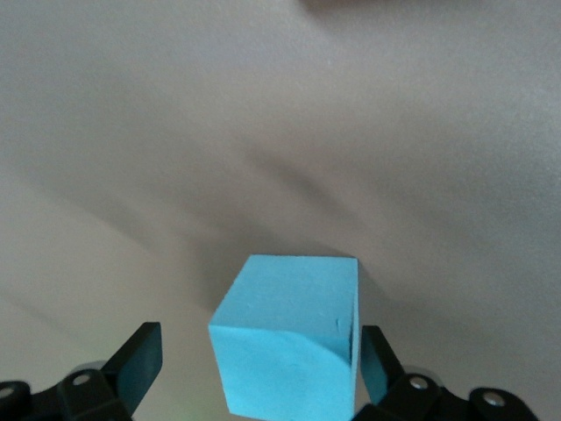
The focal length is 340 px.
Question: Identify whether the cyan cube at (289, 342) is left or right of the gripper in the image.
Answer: Right.

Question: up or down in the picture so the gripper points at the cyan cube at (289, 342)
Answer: Up.

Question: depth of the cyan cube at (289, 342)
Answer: 13.9 centimeters.

